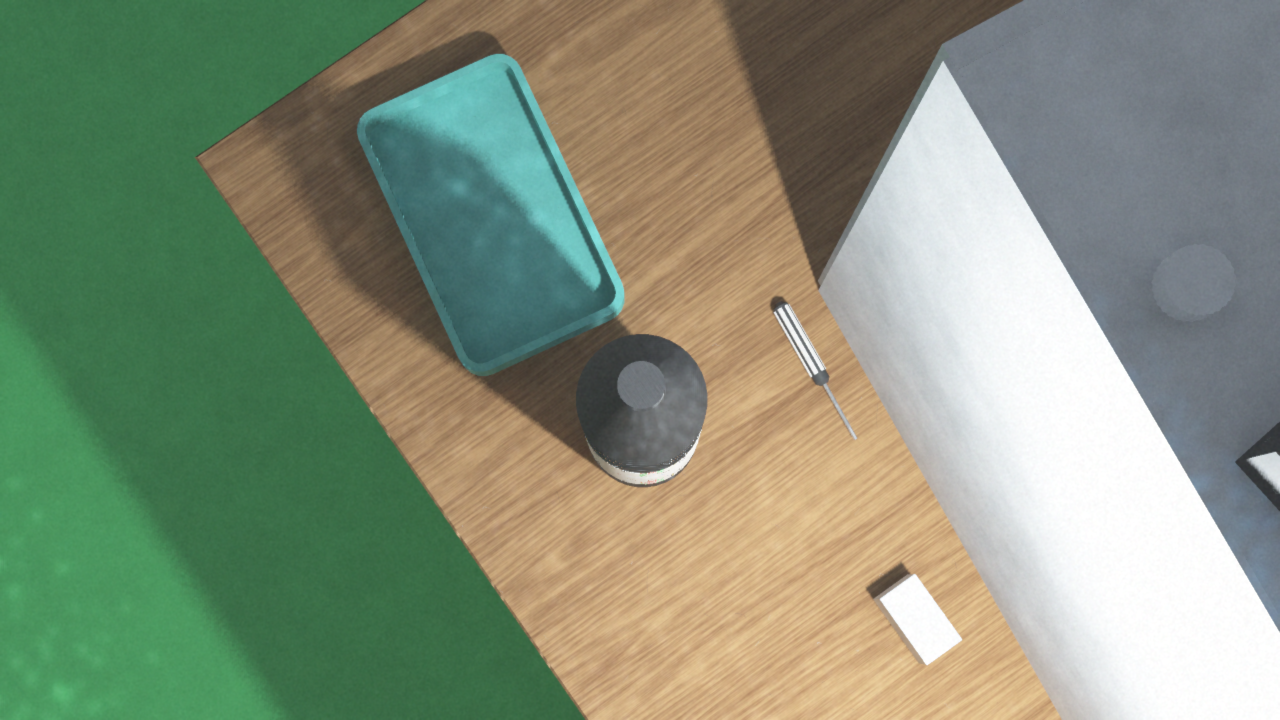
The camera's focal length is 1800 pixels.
Between the bottle @ (642, 408) and the screwdriver @ (806, 352), what's the distance in m?
Answer:
That's roughly 0.33 meters.
Is the separation between the bottle @ (642, 408) and the camera under 0.67 meters? Reply YES or NO.
Answer:
NO
What is the distance between the camera and the tray @ (491, 215) in m?
Answer:
The tray @ (491, 215) sits about 1.45 meters away.
I want to know how far the tray @ (491, 215) is from the spot at pixel (240, 251). Report lengths in m.
Answer:
Best guess: 0.96 meters.
From where this photo was taken, how far away is the box @ (917, 619) in m?
Answer:
1.37 meters, roughly.
Please tell me the depth of the screwdriver @ (806, 352) as seen from the camera. Report lengths in m.
Answer:
About 1.42 meters from the camera.
